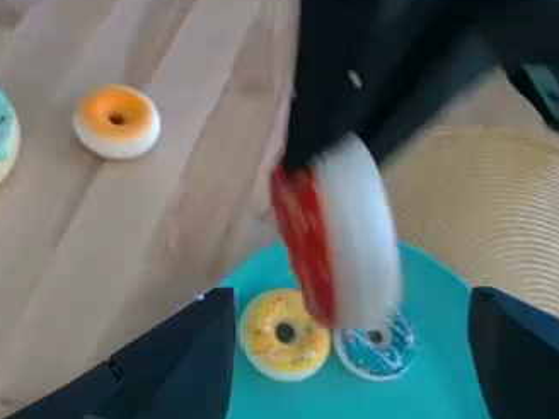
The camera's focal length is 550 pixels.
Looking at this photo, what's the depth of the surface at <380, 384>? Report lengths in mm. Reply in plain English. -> Roughly 306 millimetres.
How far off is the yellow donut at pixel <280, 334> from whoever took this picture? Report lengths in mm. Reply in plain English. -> Estimated at 290 millimetres.
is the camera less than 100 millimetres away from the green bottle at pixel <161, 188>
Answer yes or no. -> There isn't a green bottle in this view.
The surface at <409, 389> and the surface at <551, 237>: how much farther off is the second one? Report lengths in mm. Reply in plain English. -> Around 93 millimetres, I think.
